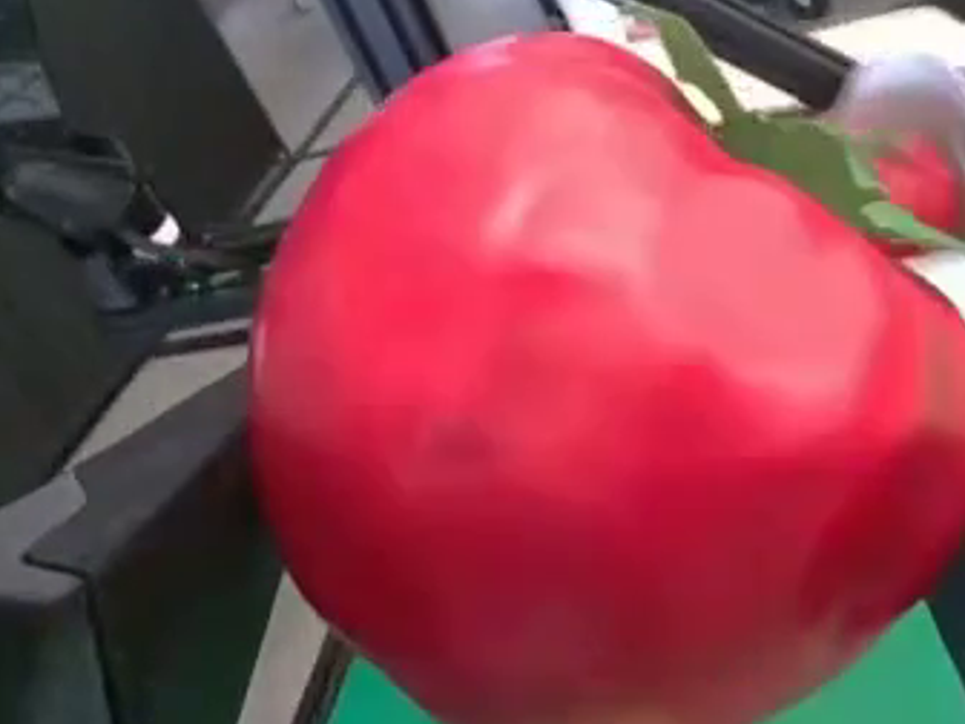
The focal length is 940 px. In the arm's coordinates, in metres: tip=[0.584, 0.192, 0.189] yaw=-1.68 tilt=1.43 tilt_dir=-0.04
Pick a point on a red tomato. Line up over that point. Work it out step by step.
Red tomato: at (610, 397)
Spot straight below the gripper: (617, 405)
Error right in the picture ≈ 0.006 m
Error up in the picture ≈ -0.029 m
Picture right, in the arm's axes = (cos(yaw), sin(yaw)) = (cos(-1.68), sin(-1.68)) = (-0.109, -0.994)
Picture up, in the arm's axes = (-sin(yaw), cos(yaw)) = (0.994, -0.109)
Move = error right × picture right + error up × picture up = 0.006 × (-0.109, -0.994) + (-0.029) × (0.994, -0.109) = (-0.029, -0.003) m
Target = tip + move = (0.584, 0.192) + (-0.029, -0.003) = (0.555, 0.189) m
Length of the move = √((-0.029)² + (-0.003)²) = 0.029 m
Lined up already (within 0.02 m)? 0.029 ≥ 0.02, so no
